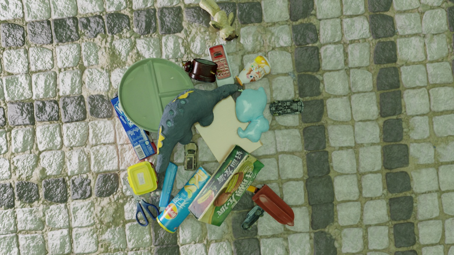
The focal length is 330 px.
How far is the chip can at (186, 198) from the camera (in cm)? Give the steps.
Edges: (209, 173), (163, 228)
True size parallel to the image plane ~ 22.0 cm
Apparent size = sqrt((209 - 163)**2 + (228 - 173)**2) = 72 px
Distance = focal length * true size / apparent size = 330 * 22.0 / 72 = 100.8 cm
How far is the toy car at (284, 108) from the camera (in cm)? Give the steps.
Edges: (269, 109), (303, 105)
True size parallel to the image plane ~ 10.8 cm
Apparent size = sqrt((303 - 269)**2 + (109 - 105)**2) = 34 px
Distance = focal length * true size / apparent size = 330 * 10.8 / 34 = 104.8 cm
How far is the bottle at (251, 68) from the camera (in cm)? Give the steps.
Edges: (237, 82), (268, 61)
True size parallel to the image plane ~ 11.4 cm
Apparent size = sqrt((268 - 237)**2 + (82 - 61)**2) = 37 px
Distance = focal length * true size / apparent size = 330 * 11.4 / 37 = 101.7 cm
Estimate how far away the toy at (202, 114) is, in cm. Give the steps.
Edges: (237, 86), (155, 170)
True size parallel to the image plane ~ 34.3 cm
Apparent size = sqrt((237 - 155)**2 + (170 - 86)**2) = 117 px
Distance = focal length * true size / apparent size = 330 * 34.3 / 117 = 96.7 cm
